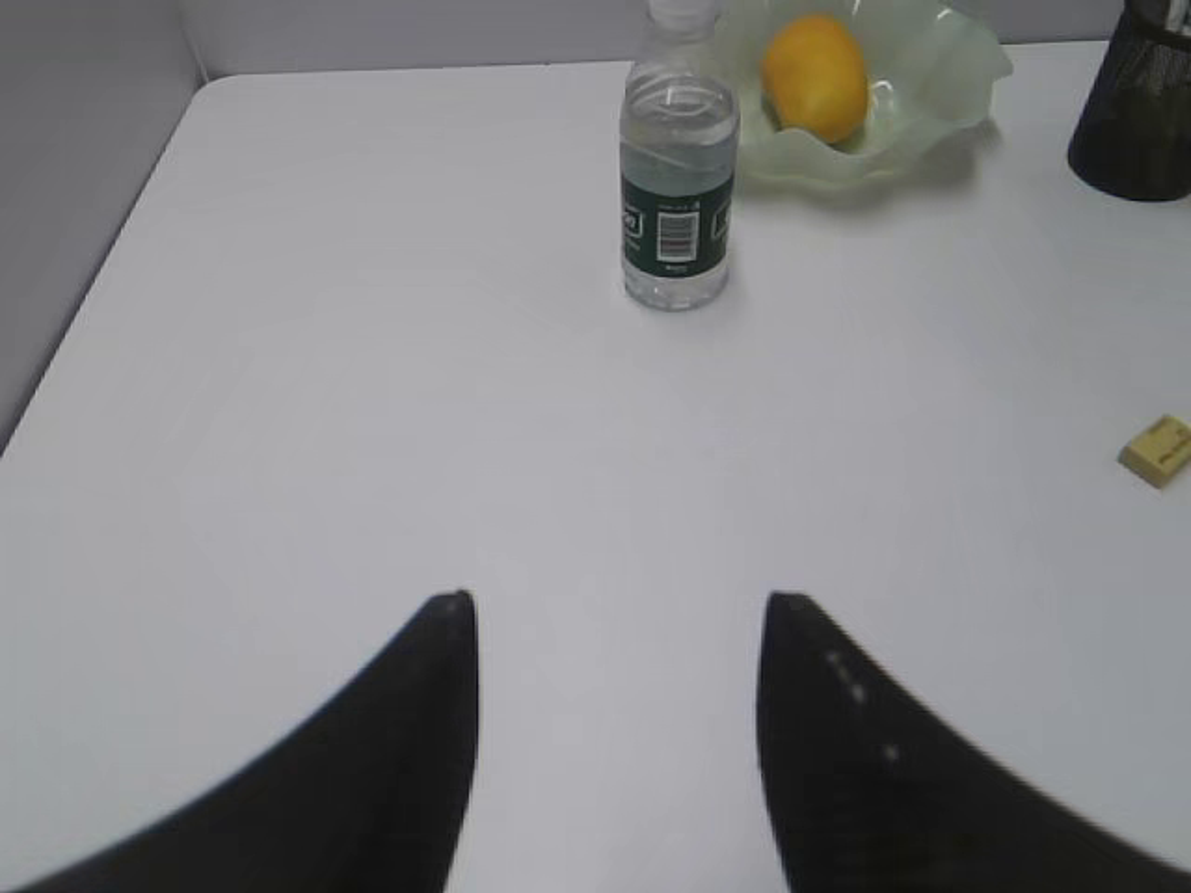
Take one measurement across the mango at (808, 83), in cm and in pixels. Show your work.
Real size ≈ 7.4 cm
Edges: (760, 83), (869, 83)
Size in pixels = 869 − 760 = 109 px
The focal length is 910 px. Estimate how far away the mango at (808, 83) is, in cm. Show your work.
Depth = focal length × real size / size in pixels = 910 × 7.4 / 109 = 61.8 cm
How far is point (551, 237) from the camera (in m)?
0.552
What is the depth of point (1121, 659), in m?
0.360
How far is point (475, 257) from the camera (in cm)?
54.3
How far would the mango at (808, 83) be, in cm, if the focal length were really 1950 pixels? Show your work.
Depth = focal length × real size / size in pixels = 1950 × 7.4 / 109 = 132.4 cm
